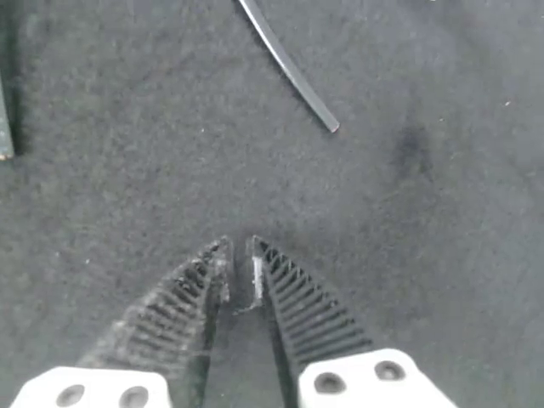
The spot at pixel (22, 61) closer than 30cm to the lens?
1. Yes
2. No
1. Yes
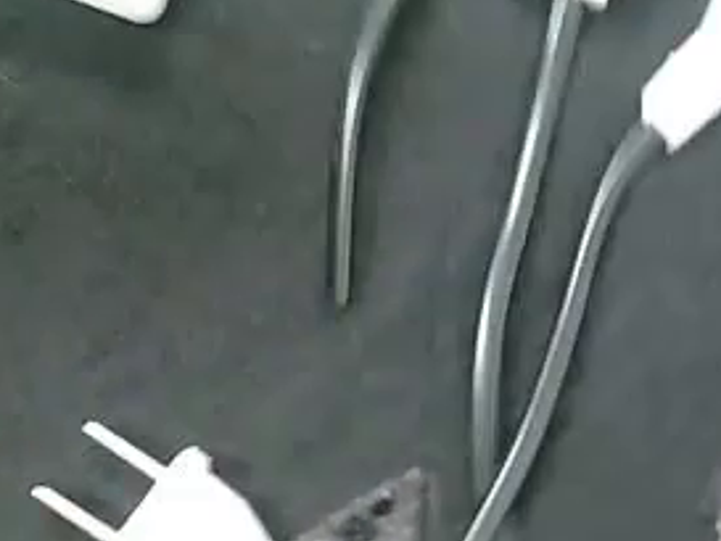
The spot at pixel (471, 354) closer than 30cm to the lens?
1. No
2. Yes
2. Yes
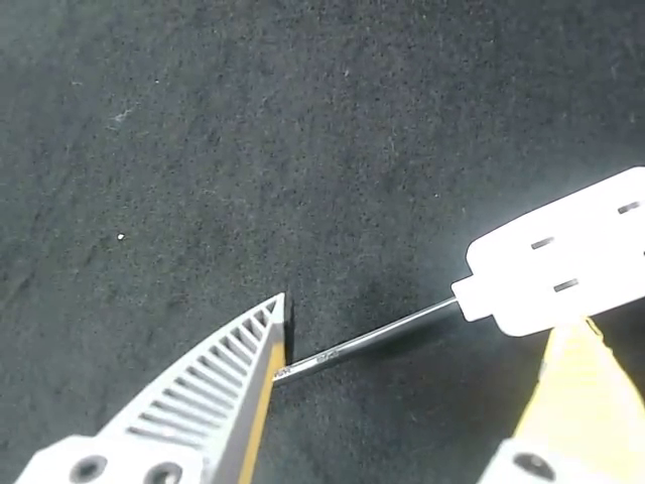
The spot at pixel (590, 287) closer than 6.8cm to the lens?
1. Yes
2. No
2. No
